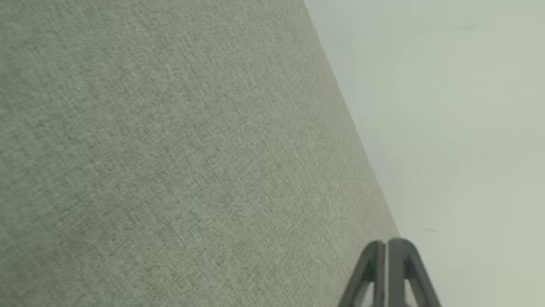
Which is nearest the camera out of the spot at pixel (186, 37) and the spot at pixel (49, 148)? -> The spot at pixel (49, 148).
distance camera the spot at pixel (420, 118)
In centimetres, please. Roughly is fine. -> Roughly 60cm.
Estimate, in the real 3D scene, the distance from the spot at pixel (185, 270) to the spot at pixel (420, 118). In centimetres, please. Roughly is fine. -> Roughly 47cm.
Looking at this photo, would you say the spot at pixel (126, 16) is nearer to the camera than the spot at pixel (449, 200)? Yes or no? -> Yes.
